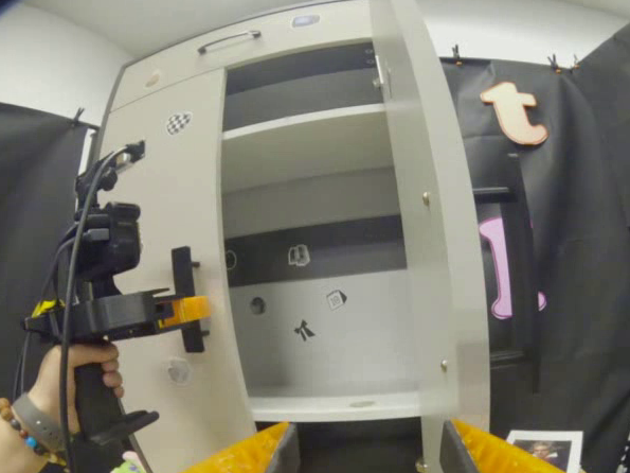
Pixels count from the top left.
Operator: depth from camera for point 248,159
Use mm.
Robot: 513 millimeters.
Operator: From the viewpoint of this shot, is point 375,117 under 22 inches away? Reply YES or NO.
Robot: YES.
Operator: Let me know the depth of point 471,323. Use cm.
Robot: 10.9 centimeters.
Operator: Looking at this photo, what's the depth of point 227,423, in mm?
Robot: 353 millimeters.
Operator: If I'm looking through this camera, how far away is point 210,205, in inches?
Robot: 15.9 inches.
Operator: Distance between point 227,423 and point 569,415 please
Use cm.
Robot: 83.5 centimeters.
